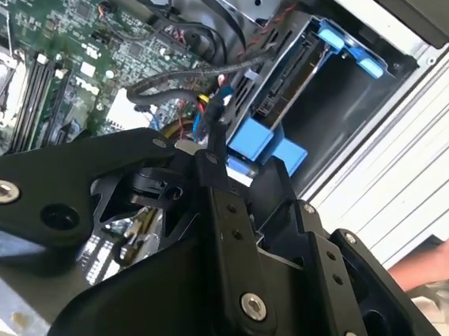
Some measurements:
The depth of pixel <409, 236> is 449 mm.
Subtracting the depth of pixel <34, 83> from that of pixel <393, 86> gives -144 mm.
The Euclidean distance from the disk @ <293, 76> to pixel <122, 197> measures 142 mm.
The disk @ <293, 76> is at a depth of 200 mm.
